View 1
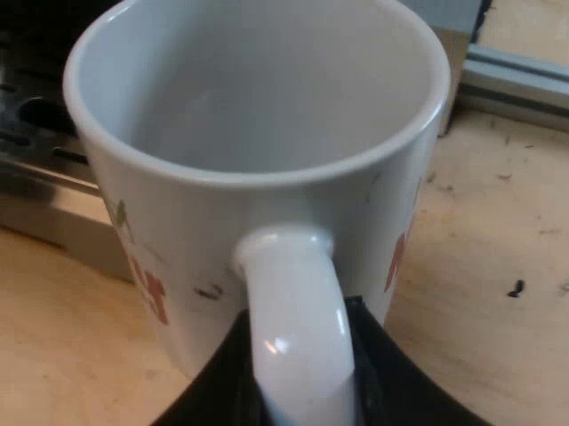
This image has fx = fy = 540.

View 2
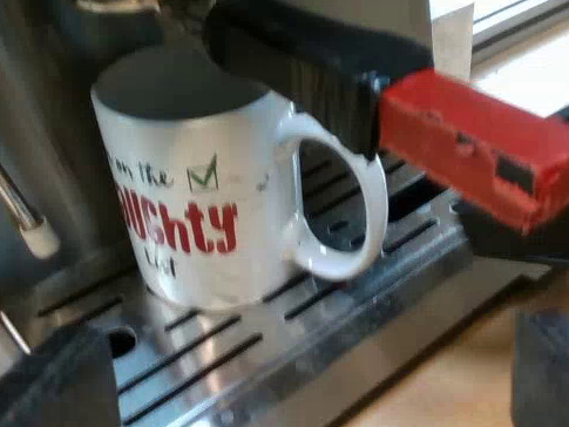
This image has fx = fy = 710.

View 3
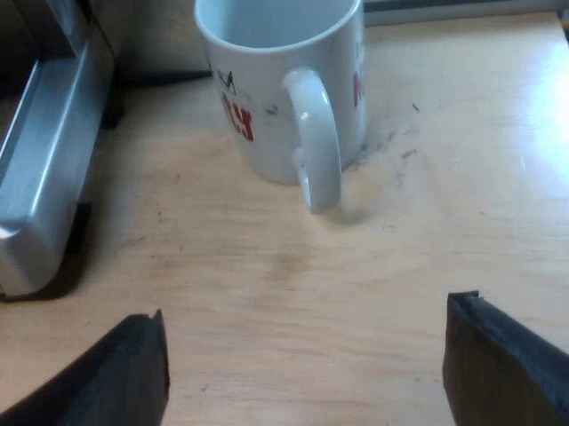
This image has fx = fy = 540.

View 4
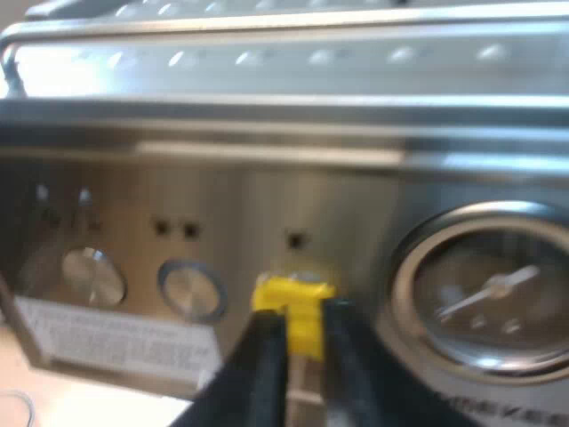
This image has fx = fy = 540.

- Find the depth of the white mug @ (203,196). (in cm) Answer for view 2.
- 27.5 centimeters
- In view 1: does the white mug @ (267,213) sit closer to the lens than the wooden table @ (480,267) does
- yes
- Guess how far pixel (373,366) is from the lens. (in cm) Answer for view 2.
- 31.6 centimeters
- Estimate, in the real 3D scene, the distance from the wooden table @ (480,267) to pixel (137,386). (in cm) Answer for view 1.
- 19.4 centimeters
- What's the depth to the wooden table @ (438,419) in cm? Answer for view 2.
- 32.7 centimeters
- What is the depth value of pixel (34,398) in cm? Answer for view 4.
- 47.8 centimeters
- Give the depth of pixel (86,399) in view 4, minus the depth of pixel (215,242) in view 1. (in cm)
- 36.1 centimeters
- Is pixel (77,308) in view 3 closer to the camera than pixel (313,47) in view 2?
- no
